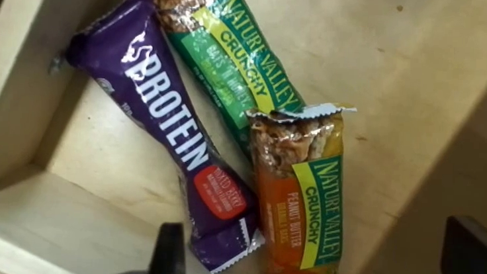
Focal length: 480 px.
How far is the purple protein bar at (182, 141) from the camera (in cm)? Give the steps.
Physical span ≈ 14.5 cm
Edge pixels: (101, 17), (254, 250)
Apparent span = √((254 - 101)² + (250 - 17)²) = 279 px
Distance from the camera = focal length · physical span / apparent span = 480 · 14.5 / 279 = 24.9 cm
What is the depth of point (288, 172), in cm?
22.9
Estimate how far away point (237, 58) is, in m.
0.234
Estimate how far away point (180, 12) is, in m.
0.230
